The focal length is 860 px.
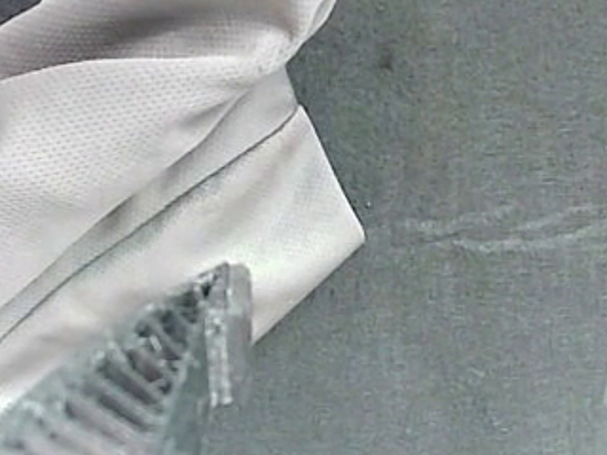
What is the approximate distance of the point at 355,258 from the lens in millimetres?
260

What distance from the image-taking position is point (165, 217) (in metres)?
0.21

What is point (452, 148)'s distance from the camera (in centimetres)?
25.8

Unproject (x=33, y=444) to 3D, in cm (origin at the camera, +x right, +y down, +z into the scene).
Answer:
(-3.0, 2.4, 9.6)

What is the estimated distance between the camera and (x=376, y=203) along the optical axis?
0.848 feet

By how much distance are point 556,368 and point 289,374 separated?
81 mm

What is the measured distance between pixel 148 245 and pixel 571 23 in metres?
0.14

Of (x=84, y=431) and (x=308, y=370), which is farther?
(x=308, y=370)

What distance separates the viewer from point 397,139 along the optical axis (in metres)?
0.26

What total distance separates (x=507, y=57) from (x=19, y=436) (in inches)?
7.83

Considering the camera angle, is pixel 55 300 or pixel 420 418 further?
pixel 420 418

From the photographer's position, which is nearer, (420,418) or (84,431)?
(84,431)

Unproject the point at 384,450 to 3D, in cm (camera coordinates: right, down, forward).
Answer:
(2.4, 6.7, 26.8)

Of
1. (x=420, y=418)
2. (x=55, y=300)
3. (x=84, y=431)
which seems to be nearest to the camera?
(x=84, y=431)

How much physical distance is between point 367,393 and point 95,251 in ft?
0.33

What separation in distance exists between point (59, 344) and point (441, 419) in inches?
4.70

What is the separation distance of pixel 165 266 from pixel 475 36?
115 mm

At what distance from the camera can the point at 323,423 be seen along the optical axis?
26.5cm

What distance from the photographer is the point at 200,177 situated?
0.698 feet

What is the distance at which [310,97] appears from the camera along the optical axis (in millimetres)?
253

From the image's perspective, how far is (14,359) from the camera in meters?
0.21

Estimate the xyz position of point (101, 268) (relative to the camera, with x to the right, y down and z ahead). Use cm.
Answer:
(-4.9, 1.0, 21.1)

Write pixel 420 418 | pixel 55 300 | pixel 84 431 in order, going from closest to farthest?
pixel 84 431
pixel 55 300
pixel 420 418
